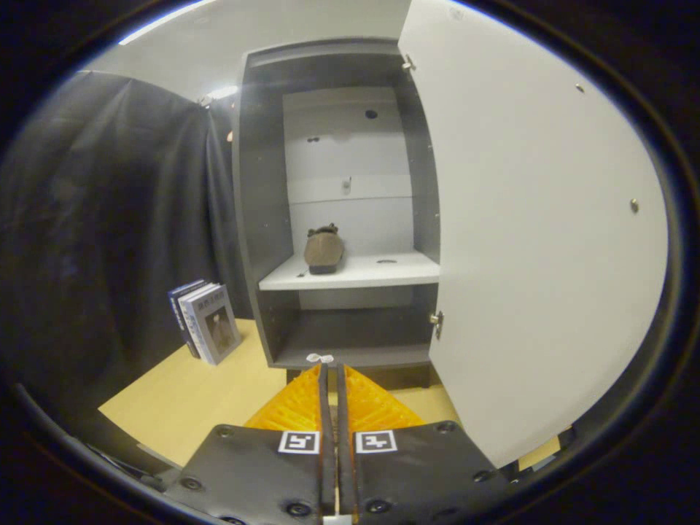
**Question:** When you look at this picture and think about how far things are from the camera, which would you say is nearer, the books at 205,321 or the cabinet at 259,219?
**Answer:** The cabinet.

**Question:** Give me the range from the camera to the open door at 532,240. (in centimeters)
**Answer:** 17.0 centimeters.

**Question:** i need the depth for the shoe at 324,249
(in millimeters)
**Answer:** 431 millimeters.

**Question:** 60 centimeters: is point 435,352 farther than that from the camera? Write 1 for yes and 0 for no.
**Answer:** 0

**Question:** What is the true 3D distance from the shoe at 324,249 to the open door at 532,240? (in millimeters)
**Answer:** 337 millimeters.

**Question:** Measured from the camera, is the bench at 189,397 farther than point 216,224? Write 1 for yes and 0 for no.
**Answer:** 0

